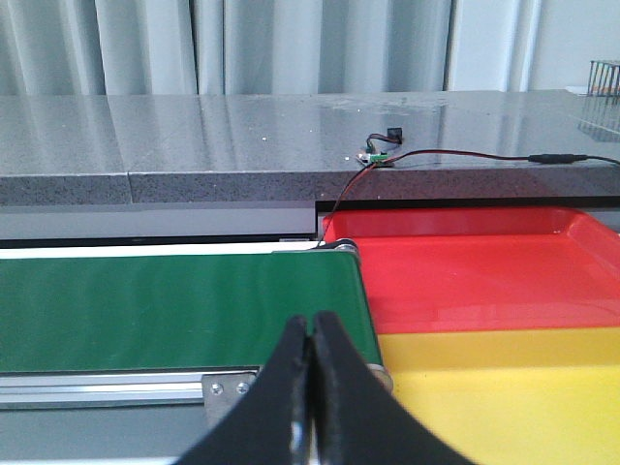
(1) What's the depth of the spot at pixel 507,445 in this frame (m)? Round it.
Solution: The depth is 0.32 meters.
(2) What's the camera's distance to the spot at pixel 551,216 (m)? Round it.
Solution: Close to 0.60 meters.
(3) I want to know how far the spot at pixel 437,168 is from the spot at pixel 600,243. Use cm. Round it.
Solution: ~20 centimeters
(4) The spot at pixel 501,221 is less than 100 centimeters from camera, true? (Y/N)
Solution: Y.
